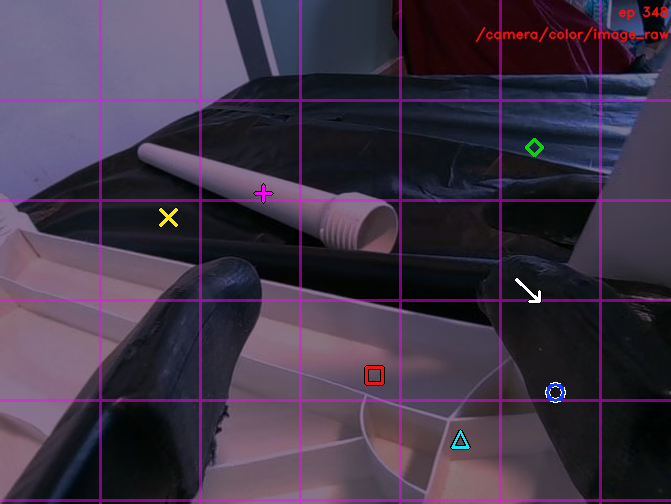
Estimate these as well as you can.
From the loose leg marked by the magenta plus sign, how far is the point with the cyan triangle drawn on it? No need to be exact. 22 centimetres
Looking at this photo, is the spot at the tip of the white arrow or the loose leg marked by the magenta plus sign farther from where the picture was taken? The loose leg marked by the magenta plus sign
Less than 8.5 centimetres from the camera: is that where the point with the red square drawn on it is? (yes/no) No
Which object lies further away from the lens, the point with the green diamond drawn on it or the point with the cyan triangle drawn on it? The point with the green diamond drawn on it
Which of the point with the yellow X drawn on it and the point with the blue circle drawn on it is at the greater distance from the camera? The point with the yellow X drawn on it
